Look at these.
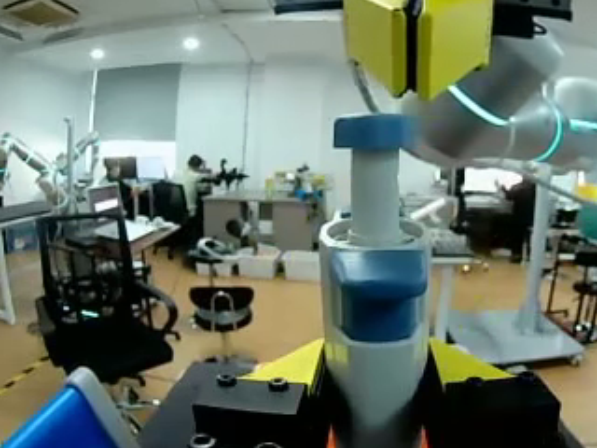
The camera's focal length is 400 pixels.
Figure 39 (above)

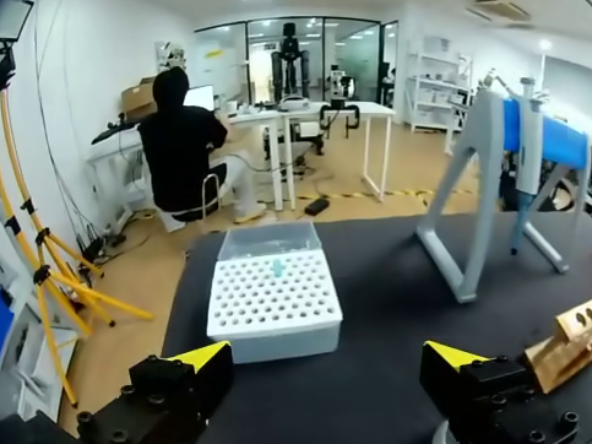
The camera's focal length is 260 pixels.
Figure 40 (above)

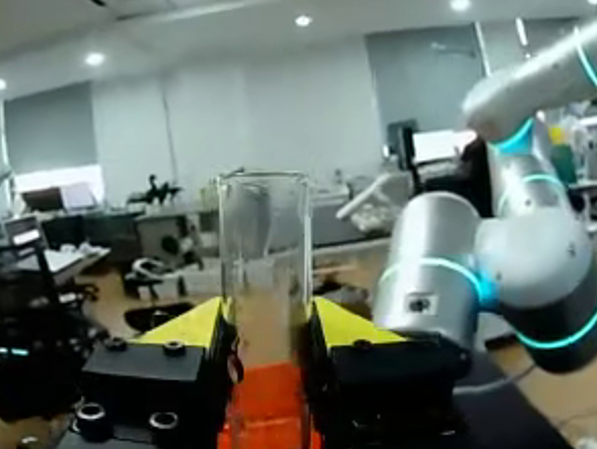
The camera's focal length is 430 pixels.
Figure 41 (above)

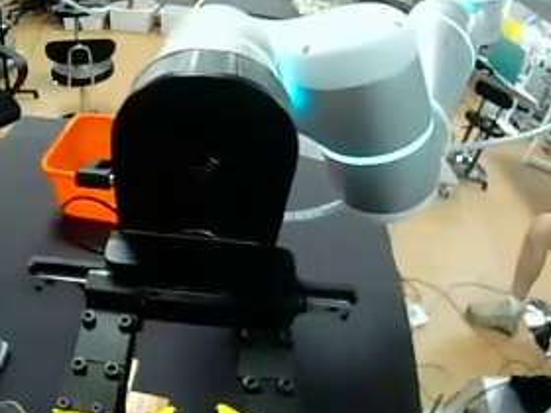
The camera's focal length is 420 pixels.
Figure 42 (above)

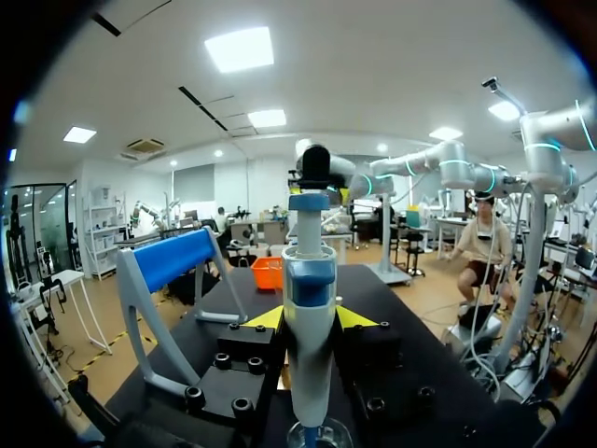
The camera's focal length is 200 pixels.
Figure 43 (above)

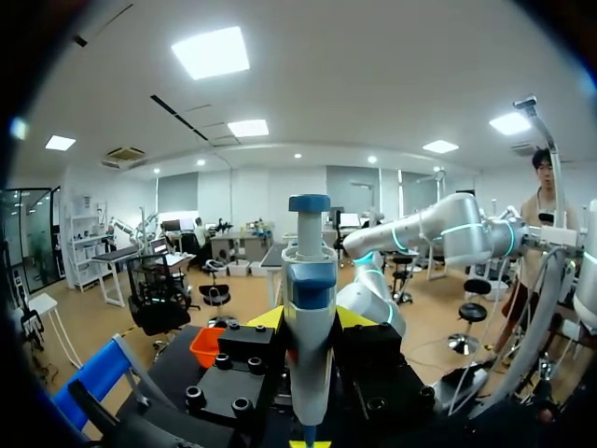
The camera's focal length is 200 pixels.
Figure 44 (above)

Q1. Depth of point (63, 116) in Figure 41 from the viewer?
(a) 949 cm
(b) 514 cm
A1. (b)

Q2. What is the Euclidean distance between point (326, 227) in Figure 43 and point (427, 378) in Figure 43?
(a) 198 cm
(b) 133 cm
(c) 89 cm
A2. (a)

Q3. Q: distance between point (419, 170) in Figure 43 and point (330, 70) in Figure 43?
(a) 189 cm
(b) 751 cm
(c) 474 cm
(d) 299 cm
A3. (a)

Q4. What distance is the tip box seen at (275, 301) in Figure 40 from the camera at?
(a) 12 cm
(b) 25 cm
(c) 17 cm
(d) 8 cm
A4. (b)

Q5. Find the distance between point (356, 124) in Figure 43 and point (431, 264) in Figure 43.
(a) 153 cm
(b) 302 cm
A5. (b)

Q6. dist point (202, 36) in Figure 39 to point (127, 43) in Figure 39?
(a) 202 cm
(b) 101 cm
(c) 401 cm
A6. (b)

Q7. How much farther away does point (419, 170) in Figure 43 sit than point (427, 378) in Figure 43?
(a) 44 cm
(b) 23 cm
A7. (a)

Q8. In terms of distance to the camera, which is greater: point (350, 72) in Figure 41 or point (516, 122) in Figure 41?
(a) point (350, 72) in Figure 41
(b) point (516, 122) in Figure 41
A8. (a)

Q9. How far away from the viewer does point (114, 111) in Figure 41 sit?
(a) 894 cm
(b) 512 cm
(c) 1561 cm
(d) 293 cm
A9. (b)

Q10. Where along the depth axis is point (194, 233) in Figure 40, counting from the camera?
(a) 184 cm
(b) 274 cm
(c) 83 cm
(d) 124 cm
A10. (a)

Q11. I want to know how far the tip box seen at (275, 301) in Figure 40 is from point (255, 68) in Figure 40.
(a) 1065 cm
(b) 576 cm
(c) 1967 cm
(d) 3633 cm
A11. (b)

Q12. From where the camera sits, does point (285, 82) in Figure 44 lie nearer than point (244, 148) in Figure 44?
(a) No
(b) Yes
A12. (b)

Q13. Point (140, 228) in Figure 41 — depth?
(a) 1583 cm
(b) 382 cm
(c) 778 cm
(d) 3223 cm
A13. (b)

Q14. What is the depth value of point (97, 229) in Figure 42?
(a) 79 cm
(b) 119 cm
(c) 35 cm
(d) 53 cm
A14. (d)

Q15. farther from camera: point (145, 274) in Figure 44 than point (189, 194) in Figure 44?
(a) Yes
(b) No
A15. (b)

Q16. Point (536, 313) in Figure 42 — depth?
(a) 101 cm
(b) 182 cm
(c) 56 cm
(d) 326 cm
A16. (b)

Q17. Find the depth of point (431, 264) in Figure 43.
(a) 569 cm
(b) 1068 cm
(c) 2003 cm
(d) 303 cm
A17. (d)

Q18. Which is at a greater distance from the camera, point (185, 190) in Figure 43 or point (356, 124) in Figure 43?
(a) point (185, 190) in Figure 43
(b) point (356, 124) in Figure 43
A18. (a)

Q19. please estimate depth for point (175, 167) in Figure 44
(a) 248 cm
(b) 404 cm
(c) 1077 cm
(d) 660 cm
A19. (b)

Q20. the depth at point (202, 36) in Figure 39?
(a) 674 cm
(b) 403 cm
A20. (b)

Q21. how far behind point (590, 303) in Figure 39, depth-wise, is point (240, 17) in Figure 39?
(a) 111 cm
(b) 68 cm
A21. (a)

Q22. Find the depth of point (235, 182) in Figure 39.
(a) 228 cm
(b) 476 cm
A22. (b)

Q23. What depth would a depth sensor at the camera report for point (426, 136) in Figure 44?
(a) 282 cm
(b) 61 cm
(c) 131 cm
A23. (a)

